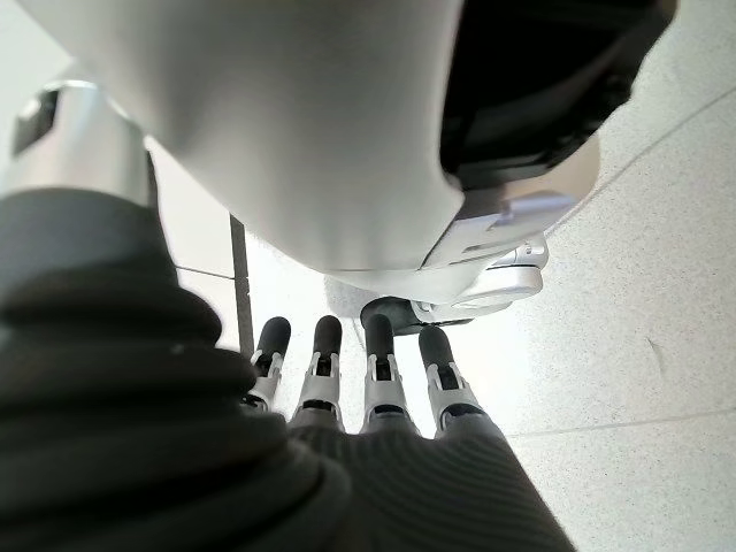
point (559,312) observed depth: 55.3cm
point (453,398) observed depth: 9.9cm
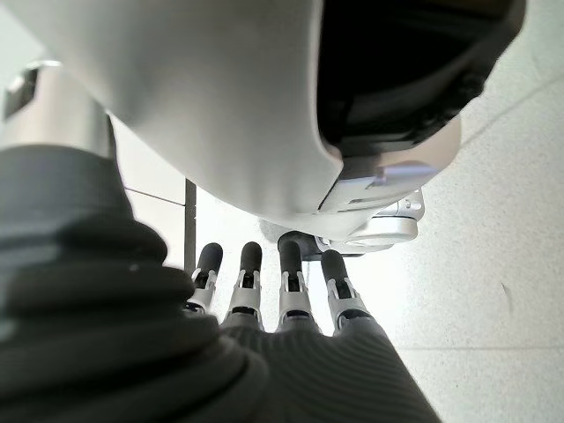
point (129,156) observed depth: 42.2cm
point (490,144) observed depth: 57.5cm
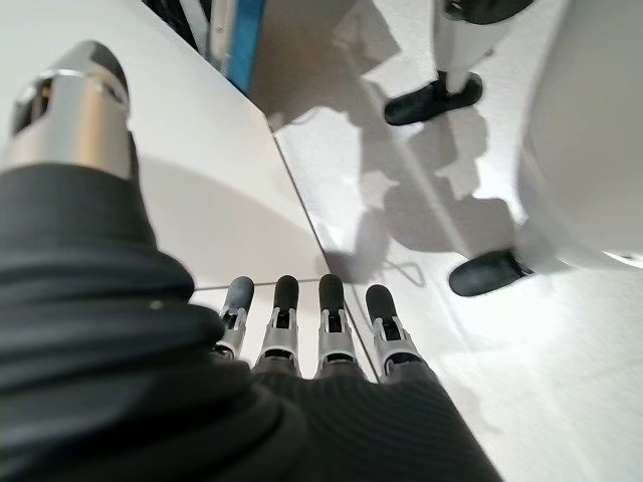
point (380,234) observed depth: 60.0cm
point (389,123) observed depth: 62.8cm
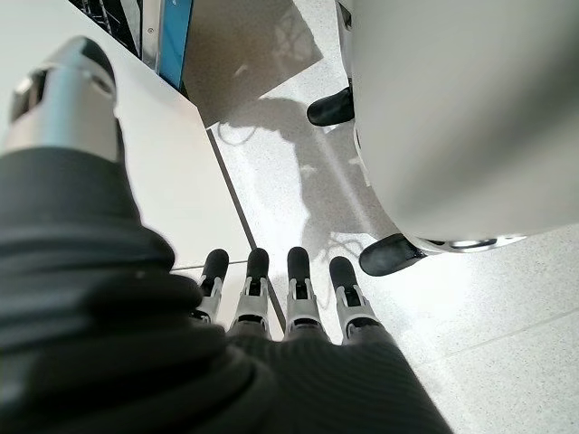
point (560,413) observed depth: 43.2cm
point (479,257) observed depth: 51.5cm
